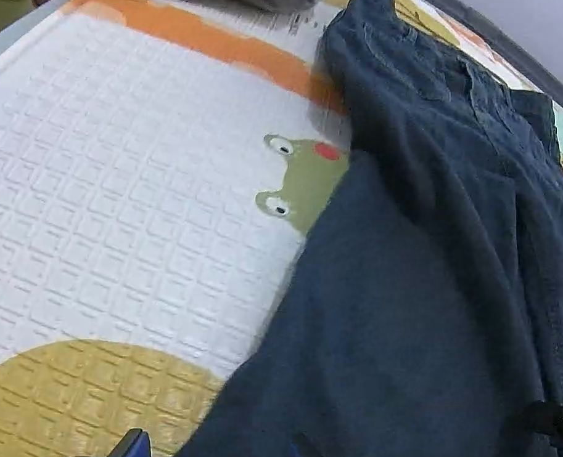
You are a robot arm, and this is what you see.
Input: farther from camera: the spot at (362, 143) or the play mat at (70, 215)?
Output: the spot at (362, 143)
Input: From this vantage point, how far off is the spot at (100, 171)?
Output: 9.0 inches
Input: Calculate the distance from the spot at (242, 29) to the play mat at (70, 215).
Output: 10.0 inches
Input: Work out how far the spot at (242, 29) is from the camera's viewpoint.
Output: 15.1 inches
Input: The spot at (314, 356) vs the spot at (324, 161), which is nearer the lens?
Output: the spot at (314, 356)
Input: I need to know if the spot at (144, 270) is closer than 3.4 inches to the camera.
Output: no
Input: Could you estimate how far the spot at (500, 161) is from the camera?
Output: 16.3 inches
